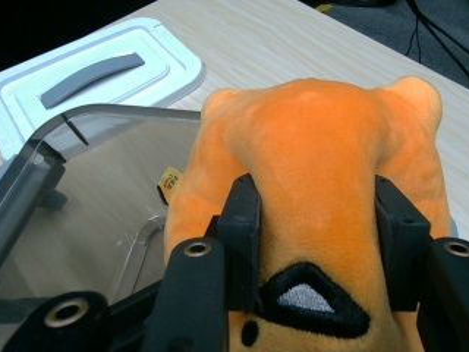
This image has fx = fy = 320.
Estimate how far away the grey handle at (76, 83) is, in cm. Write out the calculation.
Physical size ≈ 12.3 cm
Endpoints: (41, 100), (136, 55)
Size in the image = √((136 − 41)² + (100 − 55)²) = 105 px
Distance = focal length × physical size ÷ size in the image = 320 × 12.3 ÷ 105 = 37.5 cm
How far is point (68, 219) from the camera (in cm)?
30.5
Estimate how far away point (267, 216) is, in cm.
8.2
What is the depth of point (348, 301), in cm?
7.1
